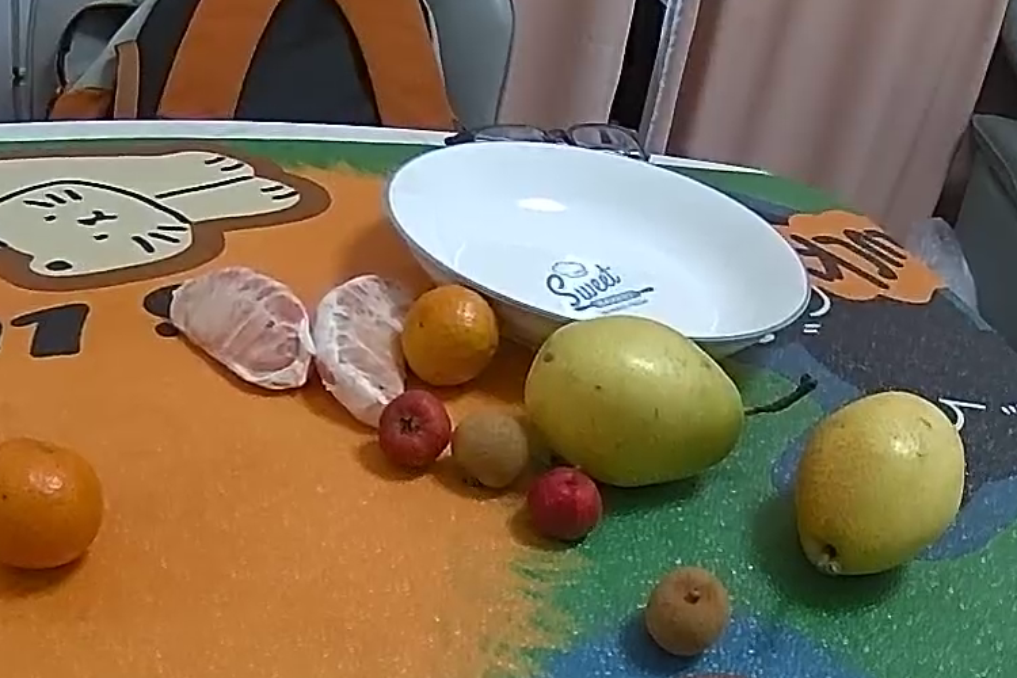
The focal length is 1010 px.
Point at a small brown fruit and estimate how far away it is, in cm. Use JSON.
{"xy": [686, 609], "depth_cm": 30.0}
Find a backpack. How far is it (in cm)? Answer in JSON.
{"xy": [250, 34], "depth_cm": 81.5}
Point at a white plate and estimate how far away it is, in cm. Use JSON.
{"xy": [559, 229], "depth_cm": 52.2}
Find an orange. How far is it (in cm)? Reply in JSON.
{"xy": [31, 492], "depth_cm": 27.9}
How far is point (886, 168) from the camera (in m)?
1.993
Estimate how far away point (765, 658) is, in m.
0.317
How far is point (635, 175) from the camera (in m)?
0.539
